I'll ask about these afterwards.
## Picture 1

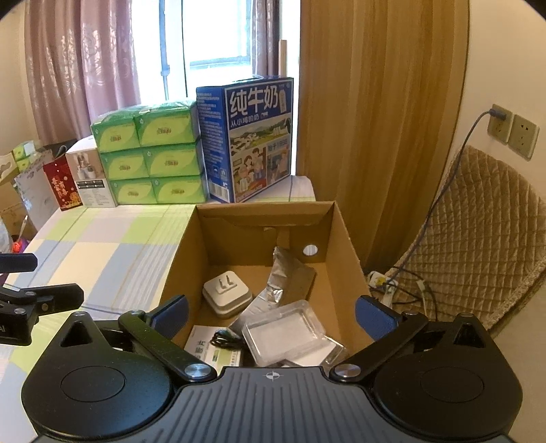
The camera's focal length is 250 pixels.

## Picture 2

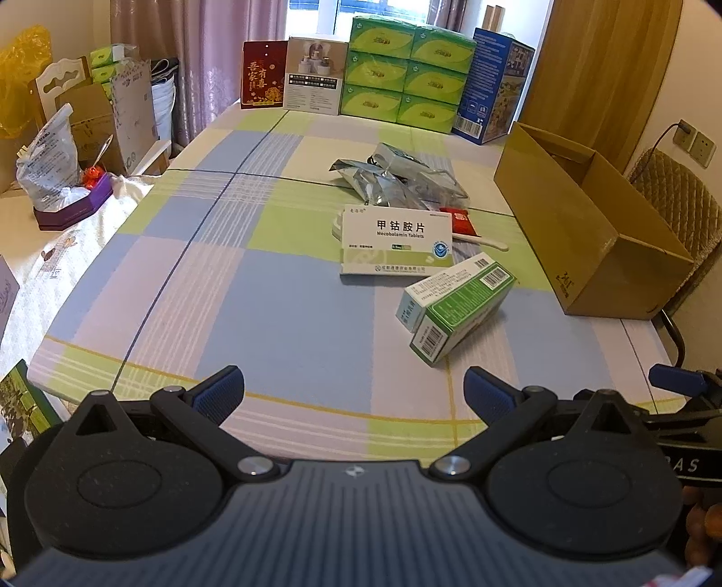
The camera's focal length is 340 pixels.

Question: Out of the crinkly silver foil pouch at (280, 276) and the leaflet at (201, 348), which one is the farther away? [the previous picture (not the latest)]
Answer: My answer is the crinkly silver foil pouch.

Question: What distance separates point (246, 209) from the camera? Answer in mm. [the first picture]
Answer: Roughly 368 millimetres from the viewpoint.

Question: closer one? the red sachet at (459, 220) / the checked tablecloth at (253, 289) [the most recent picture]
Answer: the checked tablecloth

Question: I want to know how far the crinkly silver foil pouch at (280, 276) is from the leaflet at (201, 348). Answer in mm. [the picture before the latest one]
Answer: My estimate is 143 millimetres.

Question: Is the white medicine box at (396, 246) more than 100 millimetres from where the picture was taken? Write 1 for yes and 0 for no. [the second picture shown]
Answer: 1

